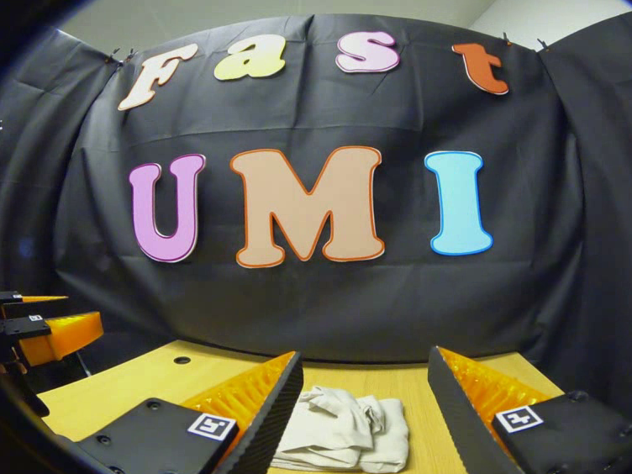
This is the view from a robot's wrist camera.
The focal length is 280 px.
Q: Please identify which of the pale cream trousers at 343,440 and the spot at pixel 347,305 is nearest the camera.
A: pale cream trousers at 343,440
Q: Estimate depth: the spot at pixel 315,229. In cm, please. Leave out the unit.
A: 64.4
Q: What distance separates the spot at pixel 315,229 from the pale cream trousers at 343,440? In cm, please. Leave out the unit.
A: 51.4
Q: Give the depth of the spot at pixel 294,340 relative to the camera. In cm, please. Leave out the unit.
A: 68.8
